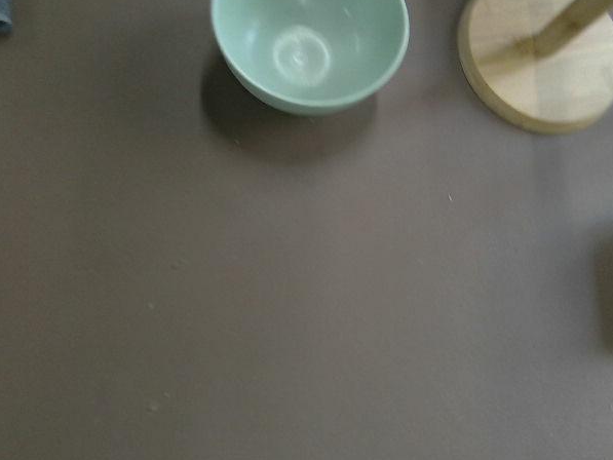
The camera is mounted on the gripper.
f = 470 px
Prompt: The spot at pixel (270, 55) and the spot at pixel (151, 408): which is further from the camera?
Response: spot at pixel (270, 55)

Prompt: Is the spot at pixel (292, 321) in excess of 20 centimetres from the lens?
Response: Yes

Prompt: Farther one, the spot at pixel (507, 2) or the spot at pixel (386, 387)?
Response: spot at pixel (507, 2)

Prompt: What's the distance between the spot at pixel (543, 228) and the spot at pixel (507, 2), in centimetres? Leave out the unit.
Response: 19.5

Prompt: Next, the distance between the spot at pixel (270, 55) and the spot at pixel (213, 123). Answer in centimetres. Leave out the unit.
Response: 6.7

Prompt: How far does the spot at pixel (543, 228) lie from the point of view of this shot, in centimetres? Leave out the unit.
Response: 37.3

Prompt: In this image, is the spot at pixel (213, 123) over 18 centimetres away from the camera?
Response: Yes

